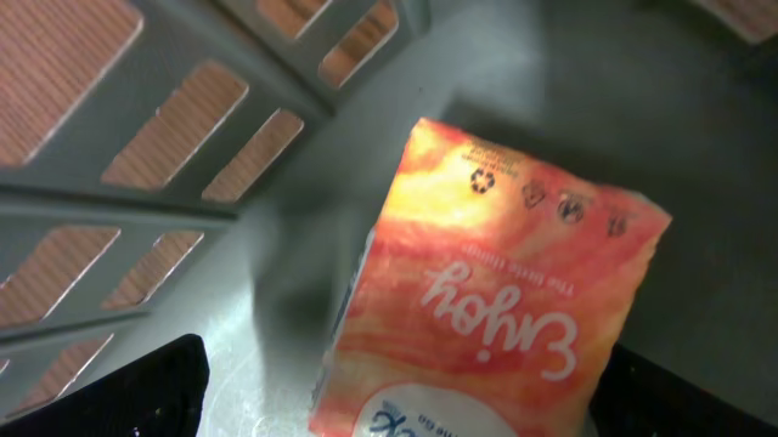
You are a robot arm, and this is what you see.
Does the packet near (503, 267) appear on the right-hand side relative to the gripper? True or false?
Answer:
True
